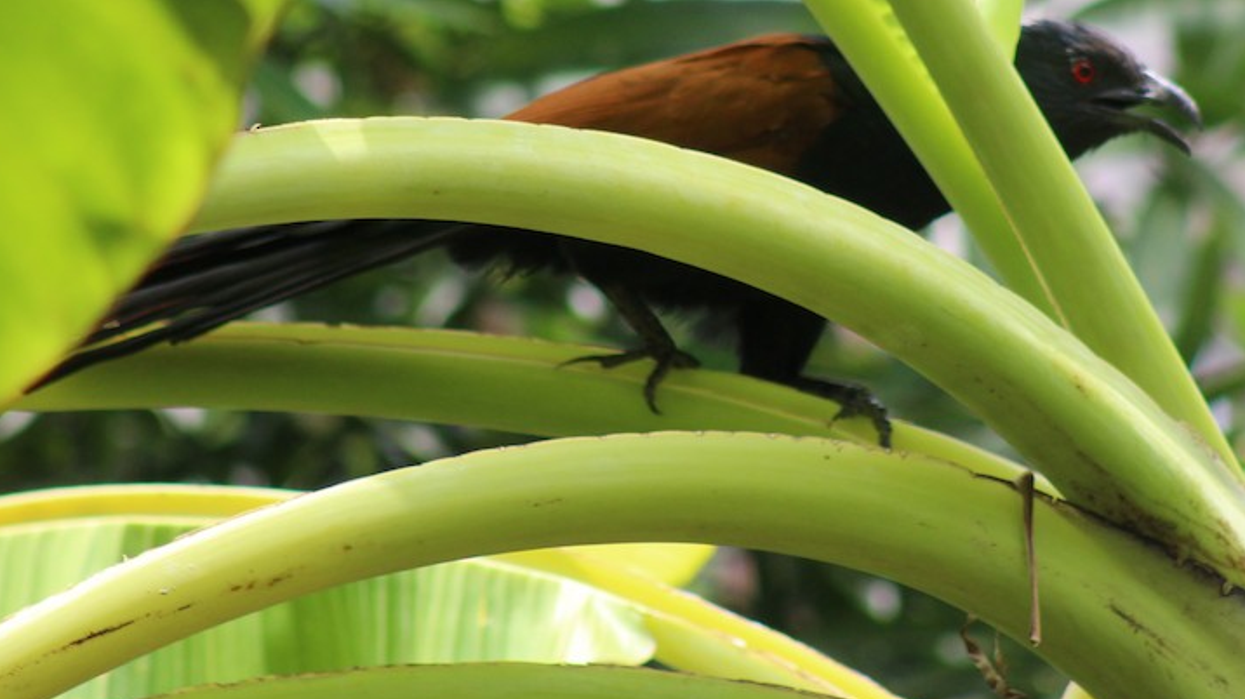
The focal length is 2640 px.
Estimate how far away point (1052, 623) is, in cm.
58.1
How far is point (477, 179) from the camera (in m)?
0.55
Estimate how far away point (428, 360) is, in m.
0.62
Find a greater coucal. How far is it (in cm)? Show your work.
Position in the image: (694, 113)
Edge pixels: (44, 379), (1186, 96)
Apparent size = sqrt((1186 - 44)**2 + (379 - 96)**2) = 1177 px
Real size ~ 41.0 cm
Distance from the camera = focal length * real size / apparent size = 2640 * 41.0 / 1177 = 92.0 cm
